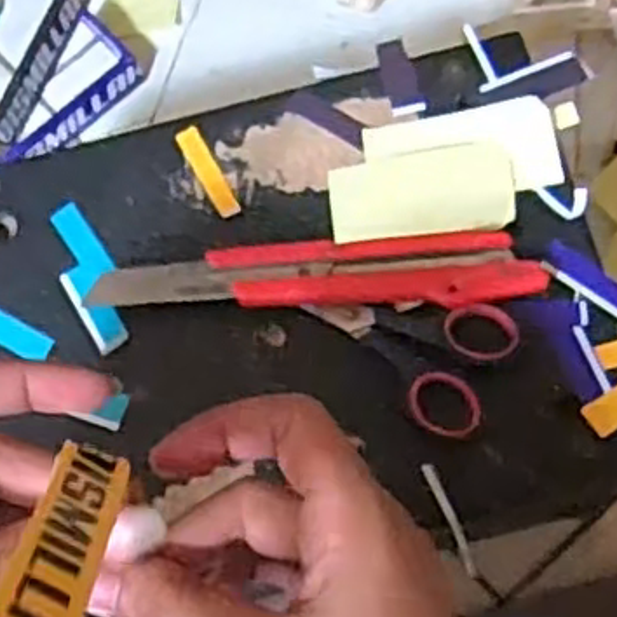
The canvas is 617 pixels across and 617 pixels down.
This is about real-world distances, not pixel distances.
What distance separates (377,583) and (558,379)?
0.17m

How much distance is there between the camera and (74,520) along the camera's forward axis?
0.26m

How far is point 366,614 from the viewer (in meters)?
0.28

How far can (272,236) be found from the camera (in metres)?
0.45

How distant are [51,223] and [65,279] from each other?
27 millimetres

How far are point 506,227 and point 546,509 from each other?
118 mm

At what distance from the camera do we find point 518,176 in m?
0.45

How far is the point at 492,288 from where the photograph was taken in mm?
423

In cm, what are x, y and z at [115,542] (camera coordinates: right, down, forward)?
(-5.3, 6.5, 28.7)

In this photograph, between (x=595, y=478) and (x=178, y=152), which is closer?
(x=595, y=478)

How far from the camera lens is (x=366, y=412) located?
42.4cm

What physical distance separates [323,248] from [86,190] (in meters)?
0.11

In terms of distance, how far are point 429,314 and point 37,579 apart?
0.756 feet

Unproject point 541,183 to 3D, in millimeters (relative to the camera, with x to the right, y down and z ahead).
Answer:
(98, -53, 446)

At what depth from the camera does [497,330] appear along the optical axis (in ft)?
1.38

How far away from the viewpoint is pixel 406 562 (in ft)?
0.94

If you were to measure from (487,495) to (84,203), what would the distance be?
21.3cm

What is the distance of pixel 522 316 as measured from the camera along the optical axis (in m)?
0.43

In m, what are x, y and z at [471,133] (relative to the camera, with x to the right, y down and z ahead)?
(0.070, -0.075, 0.454)
